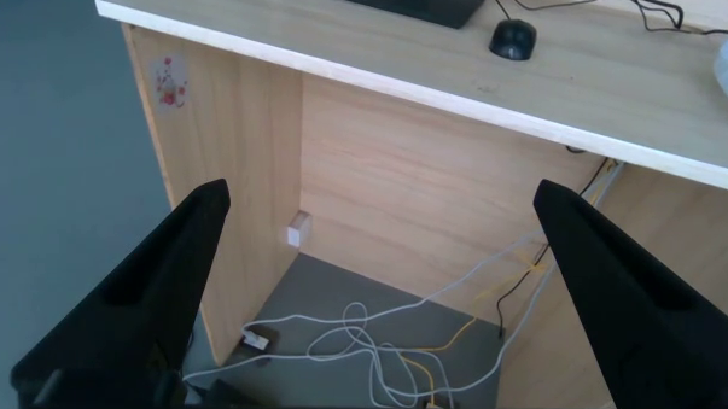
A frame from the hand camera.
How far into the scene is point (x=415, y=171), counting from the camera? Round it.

40 inches from the camera.

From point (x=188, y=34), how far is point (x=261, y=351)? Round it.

That's roughly 38 inches.

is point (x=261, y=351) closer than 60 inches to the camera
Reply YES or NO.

YES

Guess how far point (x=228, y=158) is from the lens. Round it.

30 inches, roughly.

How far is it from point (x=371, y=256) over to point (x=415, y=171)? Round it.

I get 15 inches.

